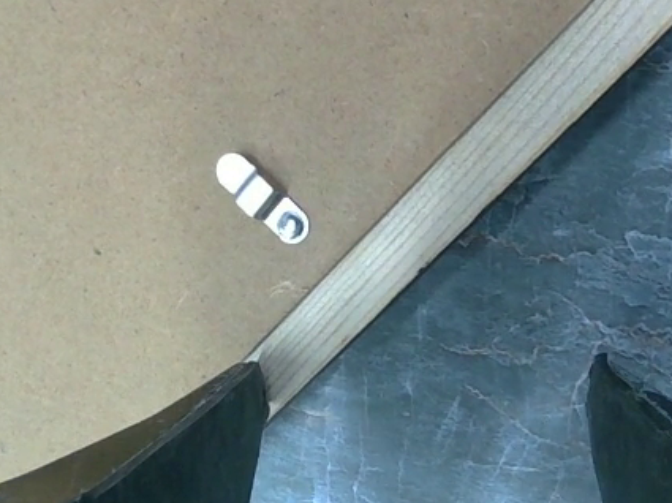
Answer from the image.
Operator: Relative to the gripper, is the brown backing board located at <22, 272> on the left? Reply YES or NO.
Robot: YES.
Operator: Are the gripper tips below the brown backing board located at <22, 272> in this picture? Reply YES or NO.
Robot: YES.
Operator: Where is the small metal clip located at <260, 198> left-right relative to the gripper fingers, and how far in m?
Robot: left 0.037
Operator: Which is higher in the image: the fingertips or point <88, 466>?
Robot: The fingertips.
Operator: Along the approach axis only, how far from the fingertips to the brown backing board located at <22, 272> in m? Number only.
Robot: 0.034
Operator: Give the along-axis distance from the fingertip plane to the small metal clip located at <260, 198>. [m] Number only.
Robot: 0.034
